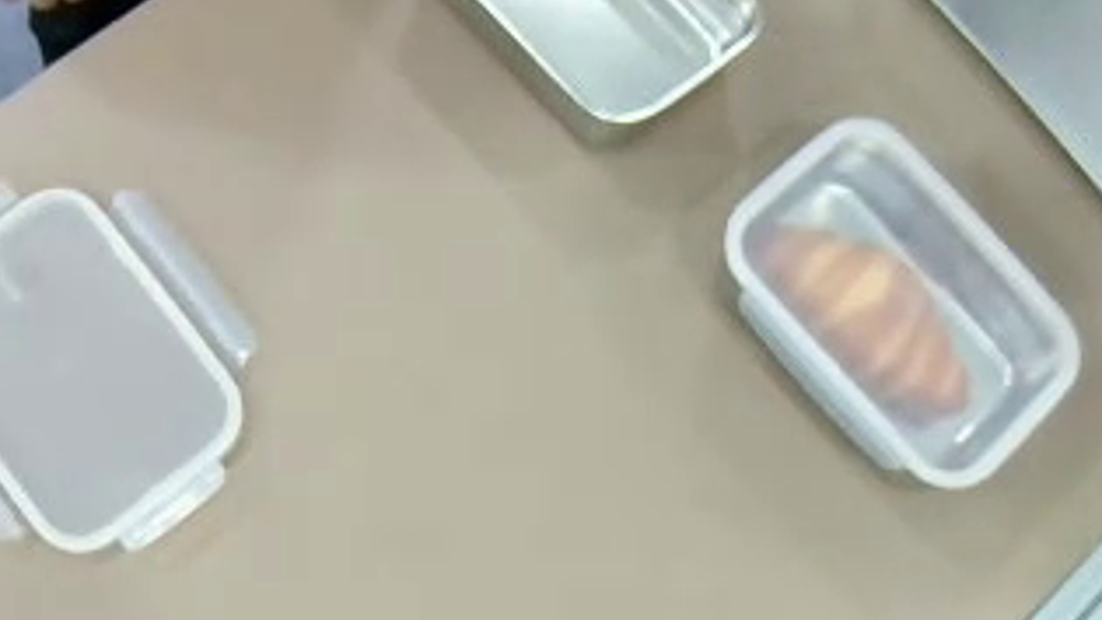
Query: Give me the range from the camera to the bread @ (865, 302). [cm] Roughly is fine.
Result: Close to 67 centimetres.
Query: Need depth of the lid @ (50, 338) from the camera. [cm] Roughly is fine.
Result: I'd say 65 centimetres.
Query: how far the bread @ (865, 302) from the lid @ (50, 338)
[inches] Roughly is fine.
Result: 17 inches or so.
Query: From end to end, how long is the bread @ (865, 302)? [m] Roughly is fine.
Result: About 0.14 metres.
